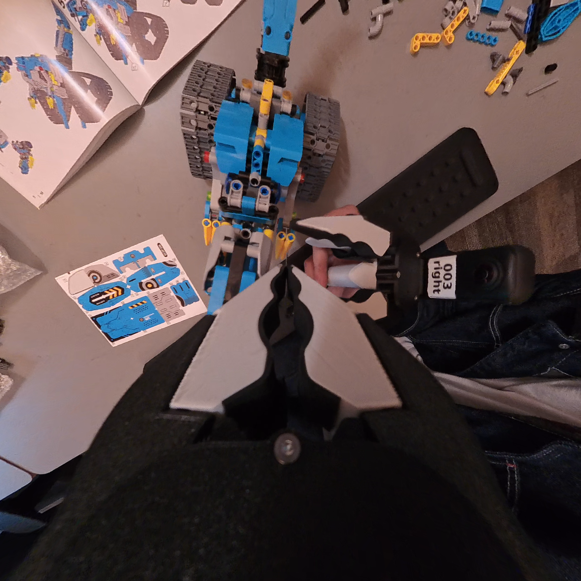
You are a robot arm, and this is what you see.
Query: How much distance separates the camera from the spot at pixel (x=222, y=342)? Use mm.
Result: Approximately 82 mm.
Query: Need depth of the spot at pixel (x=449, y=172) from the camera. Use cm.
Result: Approximately 33 cm.
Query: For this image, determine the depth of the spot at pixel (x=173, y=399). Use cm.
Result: Approximately 6 cm.
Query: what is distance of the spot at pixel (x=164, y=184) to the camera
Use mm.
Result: Approximately 315 mm.
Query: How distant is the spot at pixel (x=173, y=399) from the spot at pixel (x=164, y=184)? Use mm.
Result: Approximately 328 mm.
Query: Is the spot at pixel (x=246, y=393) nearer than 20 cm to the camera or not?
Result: Yes.
